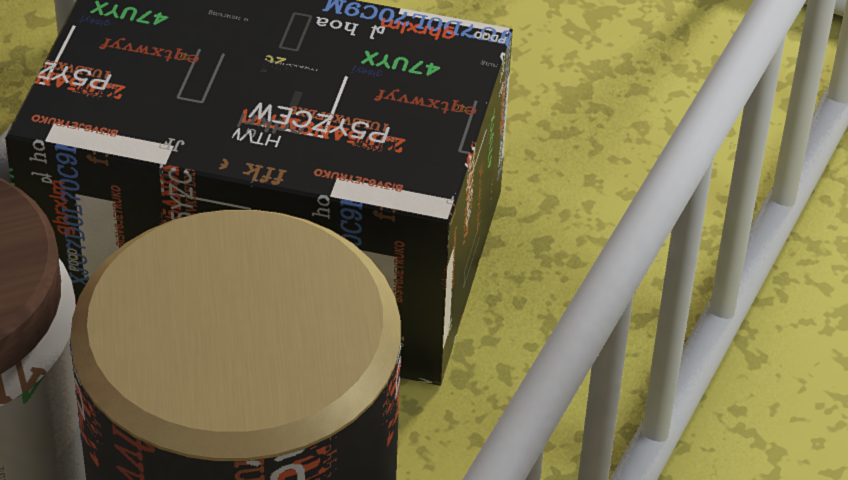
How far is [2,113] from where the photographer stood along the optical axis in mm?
746

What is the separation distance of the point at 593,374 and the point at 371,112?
0.406ft

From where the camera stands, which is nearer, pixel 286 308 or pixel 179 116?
pixel 286 308

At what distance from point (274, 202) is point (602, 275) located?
0.134 metres

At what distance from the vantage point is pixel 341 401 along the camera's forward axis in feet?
1.743

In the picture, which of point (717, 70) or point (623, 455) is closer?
point (717, 70)

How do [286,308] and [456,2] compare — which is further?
[456,2]

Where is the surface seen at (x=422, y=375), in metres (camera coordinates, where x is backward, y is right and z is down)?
(-0.675, 0.000, 0.037)

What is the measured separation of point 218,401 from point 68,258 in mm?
158

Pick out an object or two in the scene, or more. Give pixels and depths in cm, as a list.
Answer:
- box [277,136]: 64.8 cm

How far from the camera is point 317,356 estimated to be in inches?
21.22

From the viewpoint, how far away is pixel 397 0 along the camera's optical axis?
78.7 cm

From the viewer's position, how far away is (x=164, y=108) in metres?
0.654

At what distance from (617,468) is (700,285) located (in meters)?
0.082

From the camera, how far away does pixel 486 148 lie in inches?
26.54

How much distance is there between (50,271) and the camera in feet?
1.835

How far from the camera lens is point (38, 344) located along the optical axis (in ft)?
1.850

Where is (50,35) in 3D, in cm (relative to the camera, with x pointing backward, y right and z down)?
(-77.1, -11.8, -6.4)
